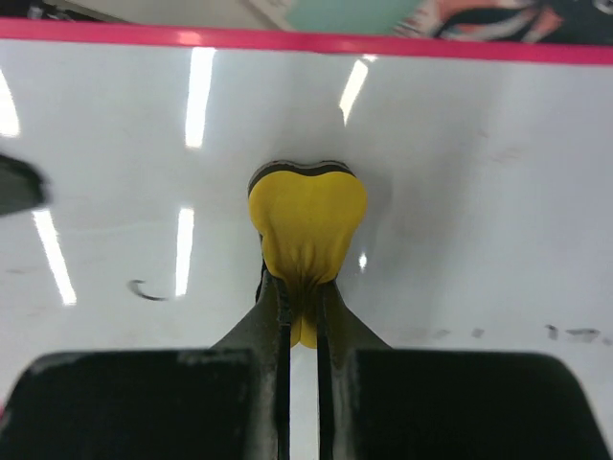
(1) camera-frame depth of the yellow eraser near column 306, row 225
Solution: About 12.5 centimetres.
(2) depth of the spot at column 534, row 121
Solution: About 13.3 centimetres.
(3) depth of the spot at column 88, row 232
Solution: About 14.2 centimetres.
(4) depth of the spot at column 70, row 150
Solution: About 12.6 centimetres.
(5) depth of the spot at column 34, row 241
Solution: About 14.3 centimetres.
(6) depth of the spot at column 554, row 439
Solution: About 3.3 centimetres.
